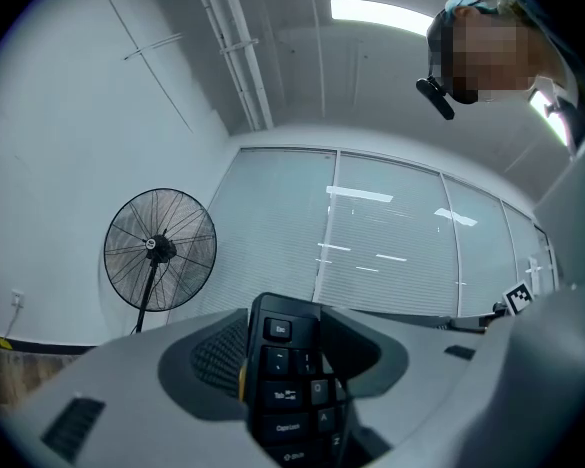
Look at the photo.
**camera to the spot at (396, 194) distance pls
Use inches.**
40.2 inches

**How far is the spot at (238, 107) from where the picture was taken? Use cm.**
141.6 centimetres

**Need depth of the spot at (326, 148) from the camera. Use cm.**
124.9 centimetres

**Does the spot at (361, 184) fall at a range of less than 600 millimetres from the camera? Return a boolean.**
false

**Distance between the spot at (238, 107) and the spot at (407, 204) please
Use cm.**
199.3 centimetres

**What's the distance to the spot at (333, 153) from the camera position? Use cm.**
124.2 centimetres

